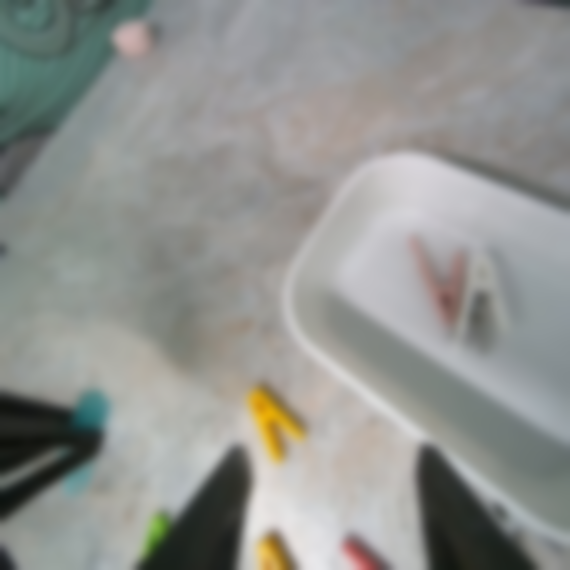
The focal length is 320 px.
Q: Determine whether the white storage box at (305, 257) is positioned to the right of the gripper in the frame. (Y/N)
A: N
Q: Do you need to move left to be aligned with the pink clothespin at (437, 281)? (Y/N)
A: N
